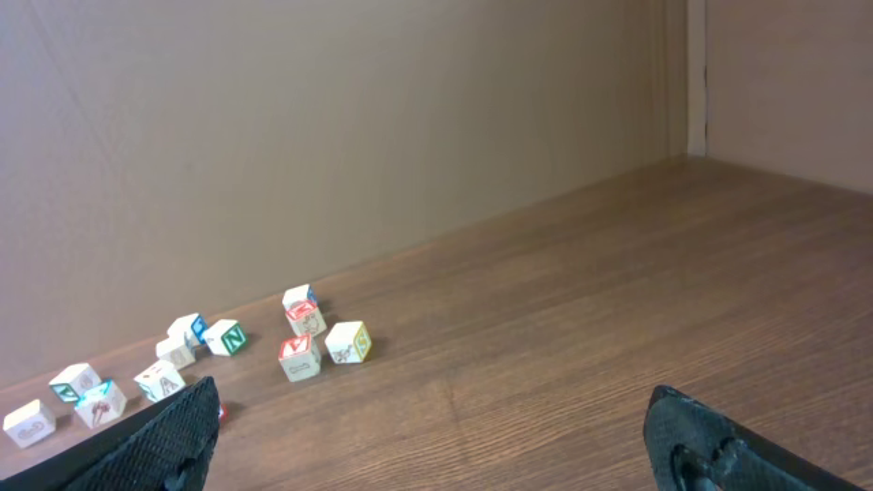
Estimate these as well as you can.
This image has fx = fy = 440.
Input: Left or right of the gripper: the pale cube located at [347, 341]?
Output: left
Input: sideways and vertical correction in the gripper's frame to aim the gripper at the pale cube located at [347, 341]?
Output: left 8.3 centimeters, down 18.9 centimeters
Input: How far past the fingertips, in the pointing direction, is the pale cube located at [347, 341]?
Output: 27.4 centimeters
